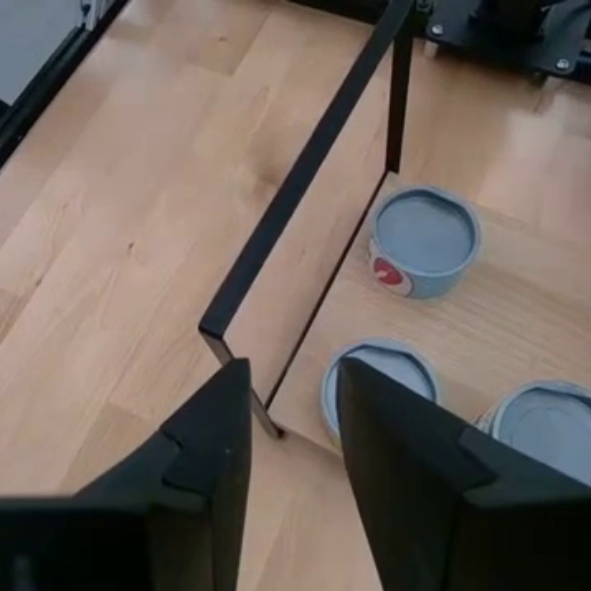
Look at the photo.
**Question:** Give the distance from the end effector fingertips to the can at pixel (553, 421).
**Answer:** 20.3 cm in a straight line.

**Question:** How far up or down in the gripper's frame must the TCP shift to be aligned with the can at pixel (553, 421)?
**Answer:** Move 9.0 cm down.

